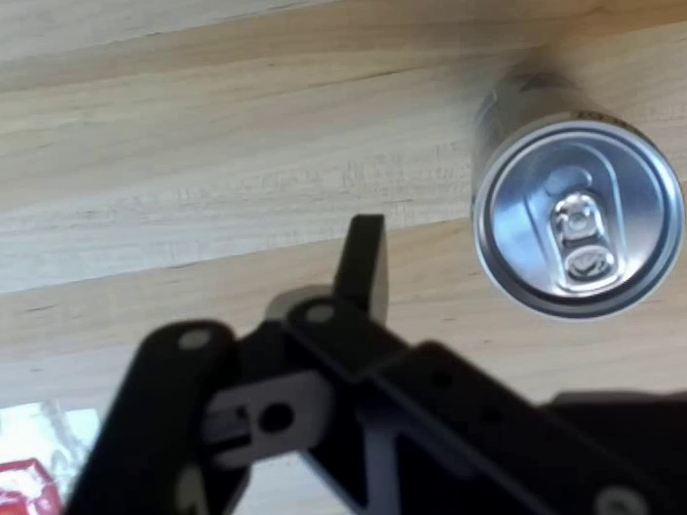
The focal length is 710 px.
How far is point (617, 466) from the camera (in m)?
0.075
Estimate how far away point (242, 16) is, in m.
0.290
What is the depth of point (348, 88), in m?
0.294
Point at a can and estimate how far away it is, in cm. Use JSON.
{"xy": [577, 199], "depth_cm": 17.4}
